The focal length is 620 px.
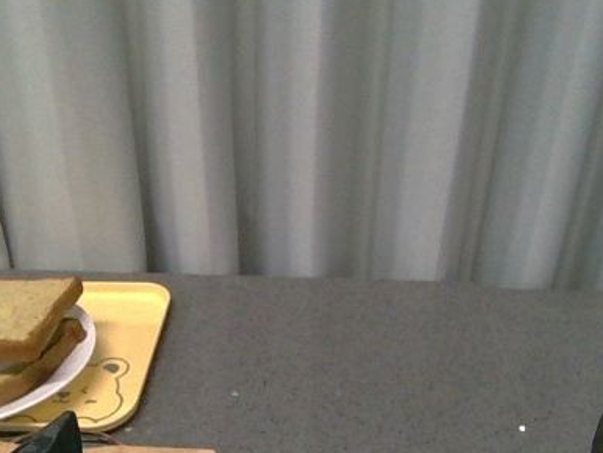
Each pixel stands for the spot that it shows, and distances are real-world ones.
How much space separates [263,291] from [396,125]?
231mm

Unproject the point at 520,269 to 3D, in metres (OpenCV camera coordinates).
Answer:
(0.254, 0.051, 0.731)

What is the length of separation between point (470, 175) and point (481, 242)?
0.094 meters

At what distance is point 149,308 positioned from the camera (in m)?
0.654

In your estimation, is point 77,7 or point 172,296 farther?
point 172,296

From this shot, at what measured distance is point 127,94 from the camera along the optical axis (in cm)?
66.3

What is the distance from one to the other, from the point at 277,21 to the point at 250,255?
0.883 feet

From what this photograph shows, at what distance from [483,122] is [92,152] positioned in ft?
1.365

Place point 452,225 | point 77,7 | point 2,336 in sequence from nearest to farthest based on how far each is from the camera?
point 2,336, point 77,7, point 452,225

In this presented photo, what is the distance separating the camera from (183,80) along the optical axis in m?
0.641

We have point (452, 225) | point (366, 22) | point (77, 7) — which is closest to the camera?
point (77, 7)

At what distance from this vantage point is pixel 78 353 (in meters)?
0.519

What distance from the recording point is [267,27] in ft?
2.131

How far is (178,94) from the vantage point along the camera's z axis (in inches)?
25.53

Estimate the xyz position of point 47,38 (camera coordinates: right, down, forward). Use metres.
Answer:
(-0.243, -0.180, 0.602)

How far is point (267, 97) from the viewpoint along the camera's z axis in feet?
2.223

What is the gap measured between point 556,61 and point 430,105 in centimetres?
12.7

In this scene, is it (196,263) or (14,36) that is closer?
(14,36)

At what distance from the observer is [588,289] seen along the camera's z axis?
74.5 centimetres

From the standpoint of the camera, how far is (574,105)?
64.5cm

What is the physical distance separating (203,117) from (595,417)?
1.516 ft

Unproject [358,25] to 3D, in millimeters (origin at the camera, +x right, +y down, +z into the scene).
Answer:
(56, -200, 649)

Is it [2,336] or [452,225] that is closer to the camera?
[2,336]
